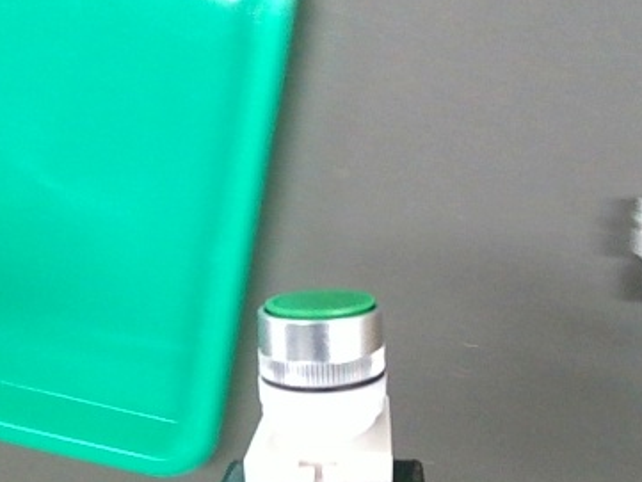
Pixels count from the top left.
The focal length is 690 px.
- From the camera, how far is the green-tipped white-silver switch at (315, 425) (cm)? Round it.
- Approximately 14 centimetres.
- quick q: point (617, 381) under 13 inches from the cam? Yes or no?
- no
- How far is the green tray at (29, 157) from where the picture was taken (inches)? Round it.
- Roughly 17 inches from the viewpoint.
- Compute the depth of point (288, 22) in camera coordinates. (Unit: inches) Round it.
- I'd estimate 14 inches.
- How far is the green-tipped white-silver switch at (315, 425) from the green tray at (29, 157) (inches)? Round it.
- Around 14 inches.
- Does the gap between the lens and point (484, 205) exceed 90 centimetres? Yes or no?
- no
